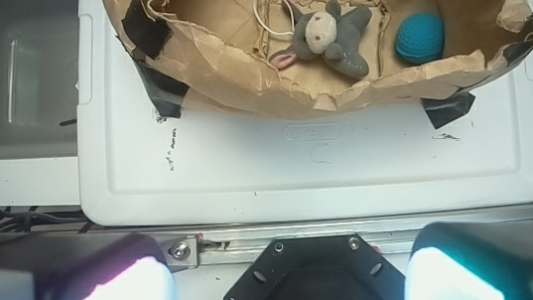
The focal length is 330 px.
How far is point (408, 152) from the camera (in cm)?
27.7
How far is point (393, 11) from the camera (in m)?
0.282
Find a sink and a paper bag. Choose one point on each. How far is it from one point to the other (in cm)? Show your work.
Sink: at (25, 75), depth ≈ 36.9 cm
Paper bag: at (224, 75), depth ≈ 15.9 cm
Gap in the image plane ≈ 27.8 cm
Depth gap = 36.9 − 15.9 = 21.0 cm
Total distance = √(gap in the image plane² + depth gap²) = √(27.8² + 21.0²) = 34.8 cm
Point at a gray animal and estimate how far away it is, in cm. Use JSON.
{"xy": [329, 37], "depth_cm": 24.8}
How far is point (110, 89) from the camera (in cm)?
28.6
